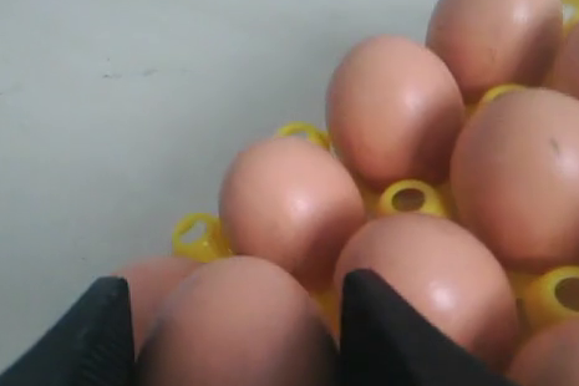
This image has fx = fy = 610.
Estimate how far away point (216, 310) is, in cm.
11.0
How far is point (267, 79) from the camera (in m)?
0.32
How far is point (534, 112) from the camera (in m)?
0.15
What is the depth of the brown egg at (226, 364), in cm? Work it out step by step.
Physical size: about 3.6 cm
Endpoints: (137, 364), (336, 364)
Apparent size = 336 - 137 = 199 px
Distance from the camera = focal length * physical size / apparent size = 610 * 3.6 / 199 = 11.0 cm
